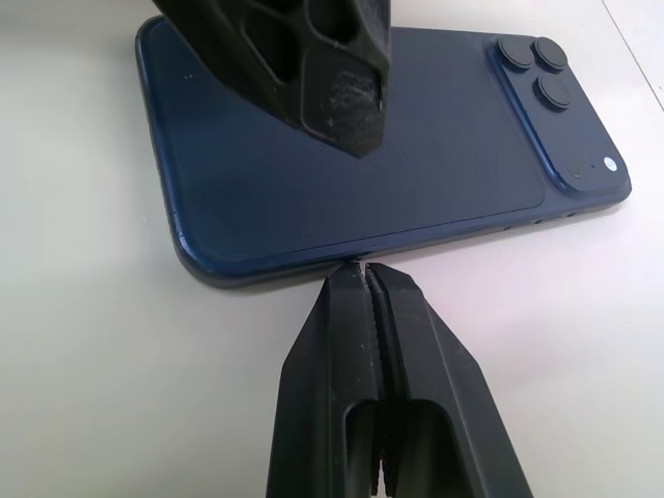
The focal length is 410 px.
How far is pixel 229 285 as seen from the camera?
0.10 m

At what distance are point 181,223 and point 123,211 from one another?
1.9 centimetres

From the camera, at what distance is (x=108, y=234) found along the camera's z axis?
0.308 ft

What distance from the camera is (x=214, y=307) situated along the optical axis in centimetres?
9.6

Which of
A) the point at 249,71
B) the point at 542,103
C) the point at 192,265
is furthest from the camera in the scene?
the point at 542,103

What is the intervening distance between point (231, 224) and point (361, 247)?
30 mm

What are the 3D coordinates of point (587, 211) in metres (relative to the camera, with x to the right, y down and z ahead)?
(0.090, -0.013, 0.140)

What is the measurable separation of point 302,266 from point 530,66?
123mm

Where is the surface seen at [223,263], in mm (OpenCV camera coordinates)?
(-22, 3, 86)

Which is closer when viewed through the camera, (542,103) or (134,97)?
(134,97)

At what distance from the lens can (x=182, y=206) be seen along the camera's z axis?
0.291ft

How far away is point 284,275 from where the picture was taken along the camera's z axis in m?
0.09

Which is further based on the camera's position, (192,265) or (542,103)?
(542,103)

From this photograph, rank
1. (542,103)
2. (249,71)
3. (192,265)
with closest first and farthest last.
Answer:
1. (249,71)
2. (192,265)
3. (542,103)

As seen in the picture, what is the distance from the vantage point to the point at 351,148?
0.08 meters

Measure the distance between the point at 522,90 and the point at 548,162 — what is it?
0.100 feet

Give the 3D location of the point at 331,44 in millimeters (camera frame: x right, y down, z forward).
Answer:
(1, -31, 61)

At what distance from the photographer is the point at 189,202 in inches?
3.51

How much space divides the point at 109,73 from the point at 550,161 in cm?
13.4

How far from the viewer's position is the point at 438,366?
61 mm

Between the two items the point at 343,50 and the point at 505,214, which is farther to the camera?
the point at 505,214

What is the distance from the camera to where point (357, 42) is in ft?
0.20

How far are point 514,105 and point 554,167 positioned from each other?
2.7 centimetres
